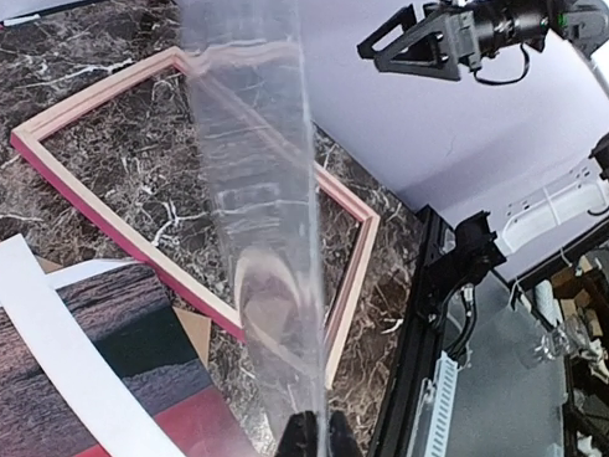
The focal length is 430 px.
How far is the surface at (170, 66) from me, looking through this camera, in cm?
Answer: Around 61 centimeters
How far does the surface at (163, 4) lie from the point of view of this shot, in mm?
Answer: Around 696 millimeters
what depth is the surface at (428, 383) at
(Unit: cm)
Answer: Around 56 centimeters
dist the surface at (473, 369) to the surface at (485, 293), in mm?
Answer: Around 217 millimeters
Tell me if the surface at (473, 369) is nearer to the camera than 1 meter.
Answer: Yes
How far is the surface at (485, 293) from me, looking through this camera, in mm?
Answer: Around 811 millimeters
